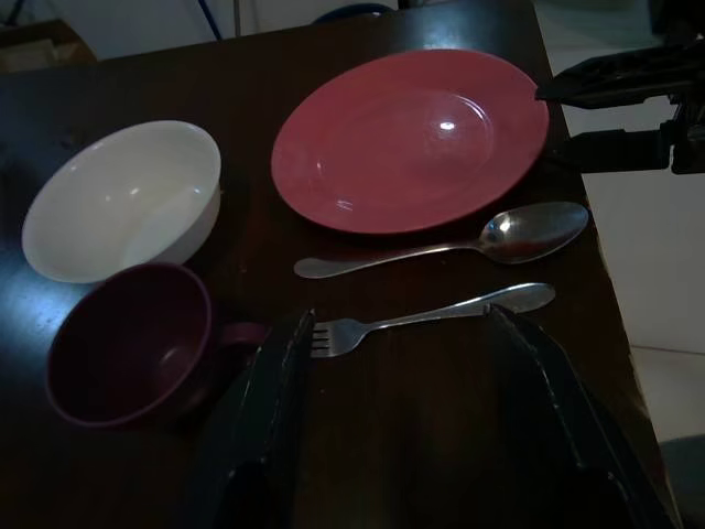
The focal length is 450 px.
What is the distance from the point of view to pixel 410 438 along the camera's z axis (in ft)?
0.780

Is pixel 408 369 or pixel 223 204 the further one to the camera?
pixel 223 204

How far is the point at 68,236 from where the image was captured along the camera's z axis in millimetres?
363

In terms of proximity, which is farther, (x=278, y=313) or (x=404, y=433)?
(x=278, y=313)

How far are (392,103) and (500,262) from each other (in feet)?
0.599

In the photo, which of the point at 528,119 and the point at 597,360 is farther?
the point at 528,119

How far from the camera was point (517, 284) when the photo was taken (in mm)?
274

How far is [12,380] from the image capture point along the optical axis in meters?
0.323

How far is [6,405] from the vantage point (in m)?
0.311

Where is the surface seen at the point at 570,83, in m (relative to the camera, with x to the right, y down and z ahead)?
(0.118, -0.101, 0.246)

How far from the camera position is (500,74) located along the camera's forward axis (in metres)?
0.350

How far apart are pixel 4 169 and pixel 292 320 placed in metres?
0.546

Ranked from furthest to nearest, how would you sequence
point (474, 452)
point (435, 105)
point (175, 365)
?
point (435, 105) > point (175, 365) > point (474, 452)

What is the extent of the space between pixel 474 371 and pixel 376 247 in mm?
110

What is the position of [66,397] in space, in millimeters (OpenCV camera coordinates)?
(-158, 72, 244)

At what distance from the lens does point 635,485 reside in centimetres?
6.3

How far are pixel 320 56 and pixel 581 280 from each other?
35.4cm

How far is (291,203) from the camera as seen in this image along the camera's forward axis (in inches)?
12.89

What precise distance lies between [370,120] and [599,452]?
0.352 m

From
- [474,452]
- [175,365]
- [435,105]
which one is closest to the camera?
[474,452]

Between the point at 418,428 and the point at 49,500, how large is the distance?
22.2 cm

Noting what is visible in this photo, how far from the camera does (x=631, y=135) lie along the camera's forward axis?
292 millimetres

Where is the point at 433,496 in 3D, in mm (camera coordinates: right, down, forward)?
(38, 114, 221)
